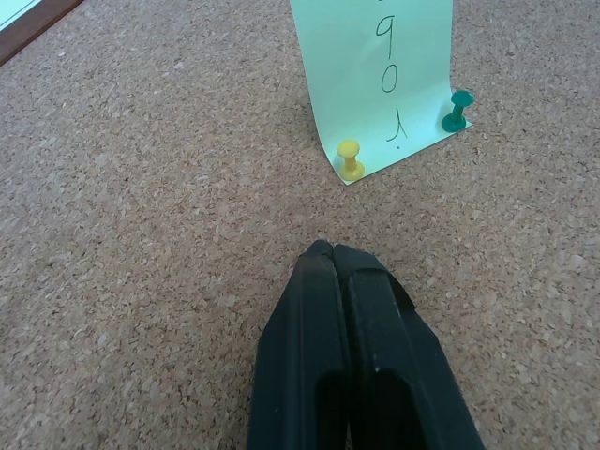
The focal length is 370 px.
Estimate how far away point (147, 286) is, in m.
0.108
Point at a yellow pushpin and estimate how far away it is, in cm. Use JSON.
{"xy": [350, 160], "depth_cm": 11.5}
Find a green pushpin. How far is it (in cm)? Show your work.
Location: (457, 111)
Edges: (451, 133), (463, 90)
Apparent size = √((463 − 451)² + (133 − 90)²) = 45 px
Real size ≈ 1.5 cm
Depth = focal length × real size / apparent size = 370 × 1.5 / 45 = 12.3 cm
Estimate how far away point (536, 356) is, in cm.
9.2
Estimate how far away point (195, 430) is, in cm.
8.8
